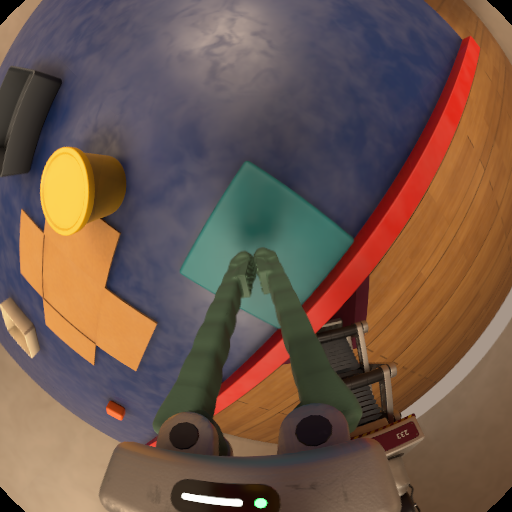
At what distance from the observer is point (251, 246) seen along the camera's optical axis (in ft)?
0.68

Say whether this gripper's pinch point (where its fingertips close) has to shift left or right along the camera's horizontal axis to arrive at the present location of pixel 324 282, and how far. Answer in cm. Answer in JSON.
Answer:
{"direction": "right", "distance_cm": 7.6}

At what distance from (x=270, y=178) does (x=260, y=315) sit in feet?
0.49

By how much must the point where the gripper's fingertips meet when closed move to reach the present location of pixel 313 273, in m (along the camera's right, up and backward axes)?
(0.063, -0.012, -0.043)

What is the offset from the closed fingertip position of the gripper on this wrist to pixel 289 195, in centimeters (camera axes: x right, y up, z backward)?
(3.3, 6.4, -1.6)

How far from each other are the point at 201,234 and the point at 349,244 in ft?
0.51

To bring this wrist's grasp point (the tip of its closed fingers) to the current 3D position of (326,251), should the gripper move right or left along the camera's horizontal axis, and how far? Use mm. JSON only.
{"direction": "right", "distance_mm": 74}

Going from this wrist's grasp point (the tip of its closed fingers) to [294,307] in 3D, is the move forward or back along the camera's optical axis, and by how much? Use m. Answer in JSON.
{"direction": "back", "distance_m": 0.078}

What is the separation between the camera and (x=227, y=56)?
14.3 cm

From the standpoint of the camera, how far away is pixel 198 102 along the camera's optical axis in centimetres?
16.3

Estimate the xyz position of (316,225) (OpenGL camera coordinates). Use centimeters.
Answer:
(6.0, 3.0, -19.9)

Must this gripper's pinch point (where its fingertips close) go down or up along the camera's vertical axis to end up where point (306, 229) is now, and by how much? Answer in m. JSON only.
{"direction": "up", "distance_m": 0.033}

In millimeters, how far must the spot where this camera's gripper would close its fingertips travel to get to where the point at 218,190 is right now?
83

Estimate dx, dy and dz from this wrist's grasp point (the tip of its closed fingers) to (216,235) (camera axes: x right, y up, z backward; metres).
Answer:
(-0.038, 0.027, -0.030)

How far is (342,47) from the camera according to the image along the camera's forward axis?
132 millimetres

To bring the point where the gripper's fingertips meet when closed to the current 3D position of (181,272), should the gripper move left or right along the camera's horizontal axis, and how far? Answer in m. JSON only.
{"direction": "left", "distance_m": 0.081}

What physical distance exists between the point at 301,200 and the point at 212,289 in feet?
0.43

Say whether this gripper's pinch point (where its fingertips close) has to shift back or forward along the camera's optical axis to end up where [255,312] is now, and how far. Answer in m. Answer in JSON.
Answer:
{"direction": "forward", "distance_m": 0.061}

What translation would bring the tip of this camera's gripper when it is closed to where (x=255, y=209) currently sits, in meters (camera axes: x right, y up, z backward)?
(0.000, 0.051, -0.021)

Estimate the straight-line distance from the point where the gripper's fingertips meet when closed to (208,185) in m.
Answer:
0.09
